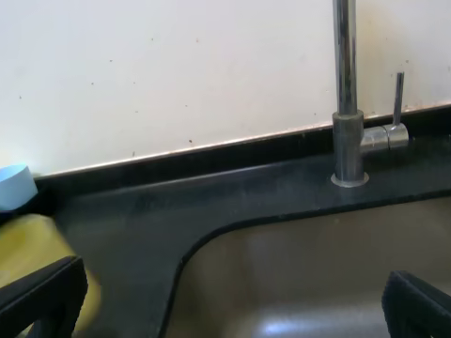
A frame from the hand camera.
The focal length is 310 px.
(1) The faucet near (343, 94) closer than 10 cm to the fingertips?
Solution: no
